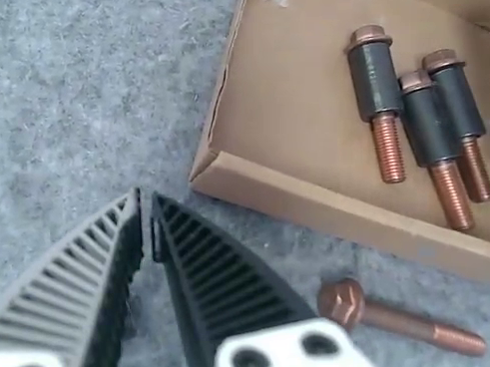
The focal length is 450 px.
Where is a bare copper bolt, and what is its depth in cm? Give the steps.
Position in the image: (398, 317)
Opposite edges: (318, 290), (464, 354)
Apparent size = √((464 - 318)² + (354 - 290)²) = 159 px
Physical size ≈ 7.4 cm
Distance from the camera = focal length × physical size / apparent size = 450 × 7.4 / 159 = 20.9 cm
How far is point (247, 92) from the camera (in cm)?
22.9
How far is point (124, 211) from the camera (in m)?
0.116
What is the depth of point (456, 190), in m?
0.223
